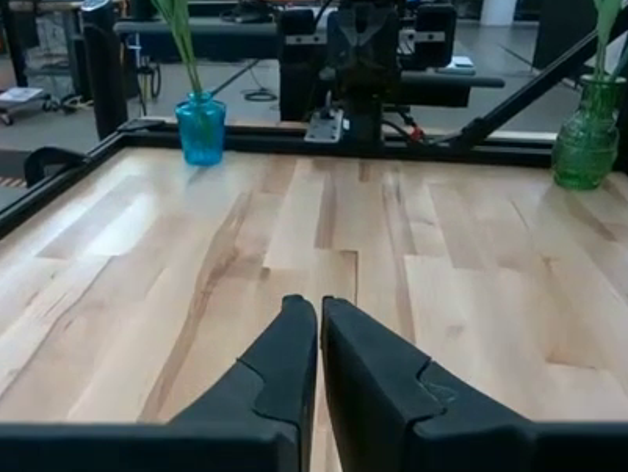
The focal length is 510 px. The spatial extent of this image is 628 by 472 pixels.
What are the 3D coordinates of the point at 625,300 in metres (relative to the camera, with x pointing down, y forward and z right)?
(0.054, 0.445, 0.260)

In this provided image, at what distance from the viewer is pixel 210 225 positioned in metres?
0.541

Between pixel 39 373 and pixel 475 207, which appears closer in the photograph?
pixel 39 373

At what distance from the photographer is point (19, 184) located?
2739 mm

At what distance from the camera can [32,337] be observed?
36.4cm

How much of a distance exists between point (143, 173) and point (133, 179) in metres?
0.022

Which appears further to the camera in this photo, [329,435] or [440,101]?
[440,101]

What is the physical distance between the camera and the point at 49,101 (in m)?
4.054

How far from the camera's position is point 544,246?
52.7 centimetres

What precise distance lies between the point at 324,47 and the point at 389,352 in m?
0.574

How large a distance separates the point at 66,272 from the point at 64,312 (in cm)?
6.7

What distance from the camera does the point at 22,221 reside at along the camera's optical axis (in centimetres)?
52.7

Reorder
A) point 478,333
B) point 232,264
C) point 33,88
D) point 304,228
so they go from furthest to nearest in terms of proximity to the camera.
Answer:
point 33,88
point 304,228
point 232,264
point 478,333

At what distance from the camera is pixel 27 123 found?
379.0cm

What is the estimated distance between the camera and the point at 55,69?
4.402 meters

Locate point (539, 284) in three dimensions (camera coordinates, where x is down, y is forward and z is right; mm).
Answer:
(42, 462, 197)

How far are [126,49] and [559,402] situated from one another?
1.049 m

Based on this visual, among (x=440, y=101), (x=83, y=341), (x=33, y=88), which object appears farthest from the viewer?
(x=33, y=88)

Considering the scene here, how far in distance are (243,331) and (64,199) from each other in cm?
33.8

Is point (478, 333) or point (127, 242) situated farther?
point (127, 242)

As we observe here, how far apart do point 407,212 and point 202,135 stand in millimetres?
300

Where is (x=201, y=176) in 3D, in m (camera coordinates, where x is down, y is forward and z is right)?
(-0.079, 0.663, -0.150)

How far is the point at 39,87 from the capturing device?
14.012 ft
